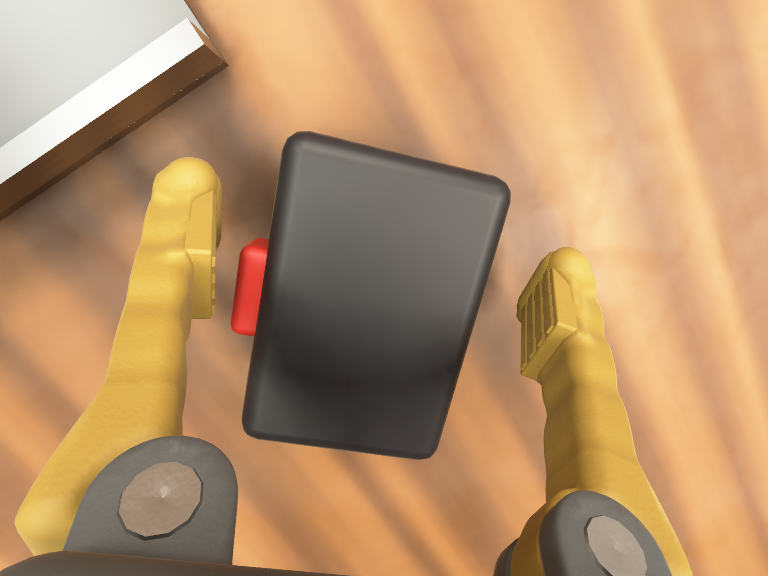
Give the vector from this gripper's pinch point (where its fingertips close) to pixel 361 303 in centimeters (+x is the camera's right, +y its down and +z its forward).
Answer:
(-0.6, 1.9, -2.3)

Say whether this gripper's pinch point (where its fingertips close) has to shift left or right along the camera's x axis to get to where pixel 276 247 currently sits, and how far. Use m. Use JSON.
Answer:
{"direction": "left", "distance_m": 0.028}

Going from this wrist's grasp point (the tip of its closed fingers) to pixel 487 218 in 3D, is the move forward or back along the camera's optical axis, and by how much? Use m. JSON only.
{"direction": "back", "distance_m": 0.027}

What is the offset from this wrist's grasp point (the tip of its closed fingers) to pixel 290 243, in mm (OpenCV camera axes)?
(-24, 4, -29)

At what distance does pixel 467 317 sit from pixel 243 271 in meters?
0.06

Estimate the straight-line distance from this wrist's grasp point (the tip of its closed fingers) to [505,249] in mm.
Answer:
56

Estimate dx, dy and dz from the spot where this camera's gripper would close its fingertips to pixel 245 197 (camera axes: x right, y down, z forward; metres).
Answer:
(-0.050, -0.018, 0.014)

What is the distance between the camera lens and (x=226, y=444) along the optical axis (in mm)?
176

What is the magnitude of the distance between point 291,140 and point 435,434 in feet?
0.30

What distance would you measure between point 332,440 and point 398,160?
8.2 centimetres

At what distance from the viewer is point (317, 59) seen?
0.14 m

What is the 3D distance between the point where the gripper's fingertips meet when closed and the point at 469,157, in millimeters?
49

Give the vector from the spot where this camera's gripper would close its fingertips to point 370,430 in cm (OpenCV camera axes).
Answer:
(-0.4, 5.7, -1.2)

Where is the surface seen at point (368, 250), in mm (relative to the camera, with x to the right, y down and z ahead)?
(-4, -10, 108)

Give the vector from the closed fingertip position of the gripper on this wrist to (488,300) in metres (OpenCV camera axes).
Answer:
(0.042, 0.020, 0.034)

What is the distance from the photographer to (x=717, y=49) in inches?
5.90

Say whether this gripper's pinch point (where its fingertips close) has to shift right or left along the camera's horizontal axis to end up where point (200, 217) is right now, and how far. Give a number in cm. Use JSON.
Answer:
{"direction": "left", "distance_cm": 4.5}

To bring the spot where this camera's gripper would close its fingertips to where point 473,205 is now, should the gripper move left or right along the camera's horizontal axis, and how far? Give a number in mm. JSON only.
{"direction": "right", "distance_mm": 23}

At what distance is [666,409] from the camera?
19.3 centimetres

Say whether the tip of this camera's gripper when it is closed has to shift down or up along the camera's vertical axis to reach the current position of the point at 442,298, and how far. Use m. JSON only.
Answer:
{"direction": "down", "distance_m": 0.018}
